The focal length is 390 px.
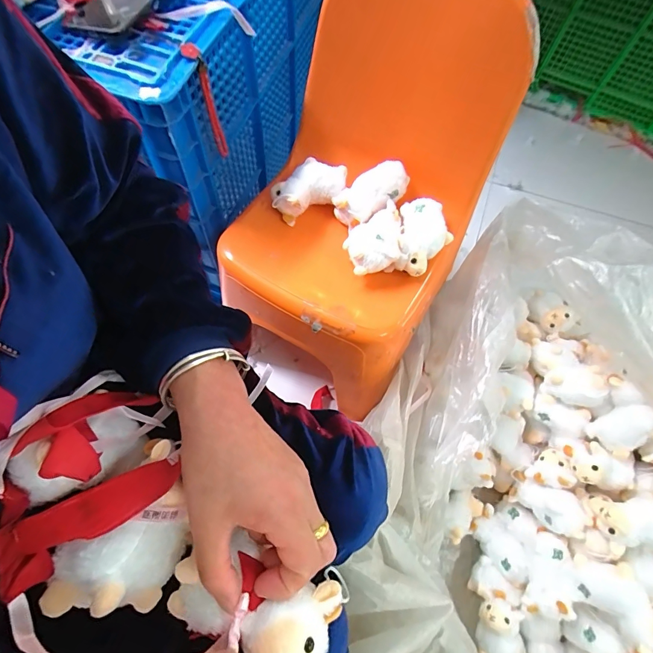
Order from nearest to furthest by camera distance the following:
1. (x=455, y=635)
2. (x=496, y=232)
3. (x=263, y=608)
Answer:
(x=263, y=608) < (x=455, y=635) < (x=496, y=232)

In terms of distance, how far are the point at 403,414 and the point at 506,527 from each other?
0.31 m

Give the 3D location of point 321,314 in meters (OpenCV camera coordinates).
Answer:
(-0.008, -0.017, 0.550)

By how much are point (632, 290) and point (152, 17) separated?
75.1cm

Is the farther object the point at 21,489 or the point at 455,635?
the point at 455,635

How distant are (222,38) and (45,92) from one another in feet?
1.34

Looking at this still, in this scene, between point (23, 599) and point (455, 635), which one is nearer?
point (23, 599)

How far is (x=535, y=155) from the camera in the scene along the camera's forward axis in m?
1.35

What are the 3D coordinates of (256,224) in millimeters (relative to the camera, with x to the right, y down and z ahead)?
(-114, -162, 619)

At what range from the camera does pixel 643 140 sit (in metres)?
1.18

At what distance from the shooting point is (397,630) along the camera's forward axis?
1.562 ft

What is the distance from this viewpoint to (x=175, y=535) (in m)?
0.26

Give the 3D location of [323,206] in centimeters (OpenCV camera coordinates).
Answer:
(-0.6, -19.8, 64.5)

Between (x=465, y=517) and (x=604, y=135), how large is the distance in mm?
1197

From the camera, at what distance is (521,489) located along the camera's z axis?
69.8cm

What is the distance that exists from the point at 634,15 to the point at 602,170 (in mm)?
385

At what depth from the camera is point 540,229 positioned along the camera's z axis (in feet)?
2.51

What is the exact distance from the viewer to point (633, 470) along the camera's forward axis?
0.61 m

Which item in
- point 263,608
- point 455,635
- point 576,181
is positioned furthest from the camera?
point 576,181

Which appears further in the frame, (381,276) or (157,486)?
(381,276)

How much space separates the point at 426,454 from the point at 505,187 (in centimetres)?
87.4

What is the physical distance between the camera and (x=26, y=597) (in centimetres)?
23.8

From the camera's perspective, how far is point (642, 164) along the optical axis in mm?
1251
